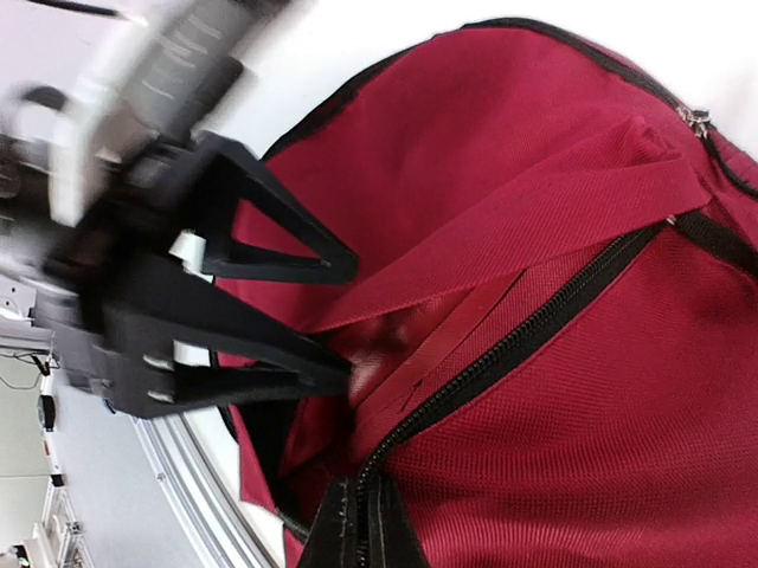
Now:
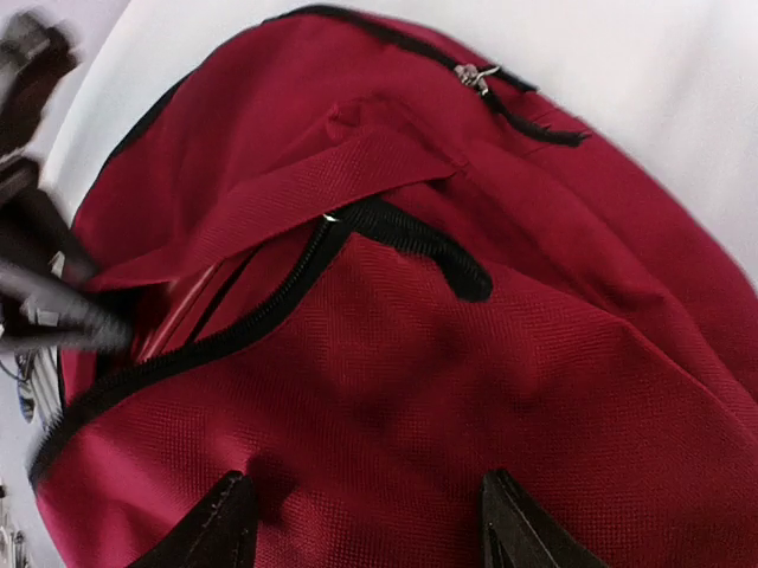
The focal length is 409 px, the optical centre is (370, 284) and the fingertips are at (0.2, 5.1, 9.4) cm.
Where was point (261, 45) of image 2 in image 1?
[485, 50]
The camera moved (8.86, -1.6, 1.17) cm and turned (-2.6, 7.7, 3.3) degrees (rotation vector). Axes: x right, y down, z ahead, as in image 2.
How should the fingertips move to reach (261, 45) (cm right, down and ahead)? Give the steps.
Same point in image 1: (485, 50)
Lens distortion: too large to triangulate
Depth ≈ 18.9 cm
Right of the camera ≈ -5.9 cm
Down from the camera ≈ -12.9 cm
From the fingertips = (right, down, depth) − fingertips = (-5.9, -12.9, 18.9) − (0.2, 5.1, 9.4) = (-6.1, -18.0, 9.5) cm
Would the fingertips close on that exact spot? no
